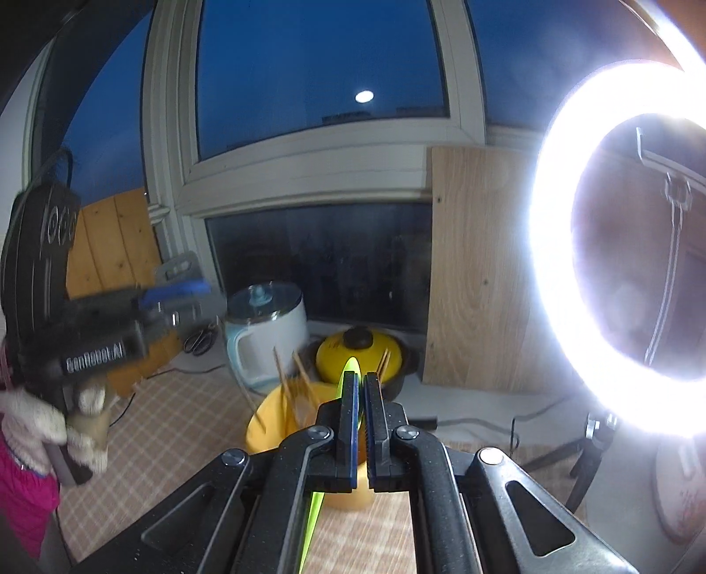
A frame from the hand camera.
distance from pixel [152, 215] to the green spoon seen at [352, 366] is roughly 27.8 inches
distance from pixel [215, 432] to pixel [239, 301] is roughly 10.4 inches
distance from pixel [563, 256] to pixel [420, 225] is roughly 14.1 inches
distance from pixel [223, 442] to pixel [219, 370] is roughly 8.4 inches
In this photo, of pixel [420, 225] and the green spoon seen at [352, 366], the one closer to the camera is the green spoon seen at [352, 366].
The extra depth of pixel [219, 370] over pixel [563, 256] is 15.8 inches.
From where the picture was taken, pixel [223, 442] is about 15.1 inches away.
